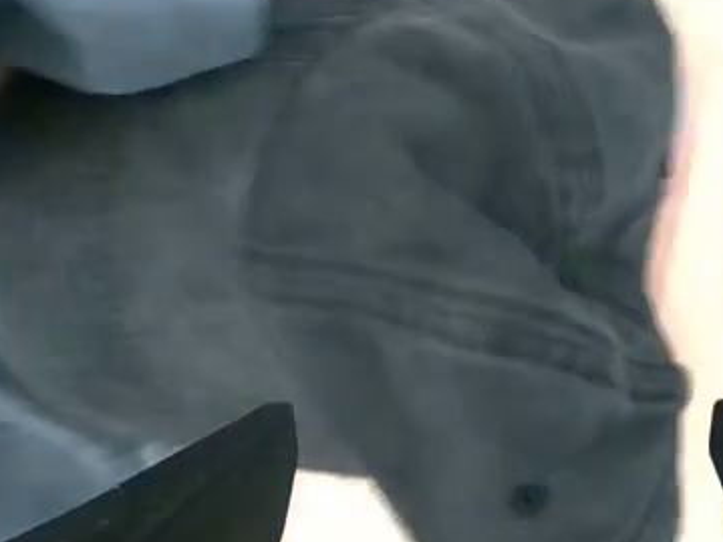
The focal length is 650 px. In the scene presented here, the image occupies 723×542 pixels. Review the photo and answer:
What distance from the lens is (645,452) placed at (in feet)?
0.593

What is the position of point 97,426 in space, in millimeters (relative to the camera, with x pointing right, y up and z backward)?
(-82, -49, -211)

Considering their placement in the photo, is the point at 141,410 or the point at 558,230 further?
the point at 141,410

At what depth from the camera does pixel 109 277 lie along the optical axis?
0.645 feet

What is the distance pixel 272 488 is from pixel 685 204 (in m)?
0.155

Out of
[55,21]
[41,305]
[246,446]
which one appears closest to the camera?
[246,446]

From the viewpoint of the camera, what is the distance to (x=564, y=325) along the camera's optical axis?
17.5 centimetres

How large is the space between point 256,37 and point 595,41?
9.0 centimetres

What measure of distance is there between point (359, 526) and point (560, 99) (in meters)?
0.163

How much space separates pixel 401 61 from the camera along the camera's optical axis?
0.173 m

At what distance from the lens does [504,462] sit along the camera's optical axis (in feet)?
0.598

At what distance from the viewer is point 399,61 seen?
17.3cm

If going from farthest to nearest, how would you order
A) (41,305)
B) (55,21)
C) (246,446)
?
1. (41,305)
2. (55,21)
3. (246,446)

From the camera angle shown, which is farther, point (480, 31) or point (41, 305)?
point (41, 305)

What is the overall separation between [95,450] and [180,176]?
0.094 m

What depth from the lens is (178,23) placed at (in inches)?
6.71

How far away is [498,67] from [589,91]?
0.026 m

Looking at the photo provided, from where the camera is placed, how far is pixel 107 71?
0.554 ft

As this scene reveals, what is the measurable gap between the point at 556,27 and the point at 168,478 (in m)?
0.149

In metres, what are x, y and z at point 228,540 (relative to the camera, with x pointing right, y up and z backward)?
(-0.016, -0.034, -0.082)

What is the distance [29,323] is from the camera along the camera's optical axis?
8.02 inches

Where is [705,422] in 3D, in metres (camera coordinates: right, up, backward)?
(0.114, -0.050, -0.202)

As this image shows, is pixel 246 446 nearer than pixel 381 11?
Yes
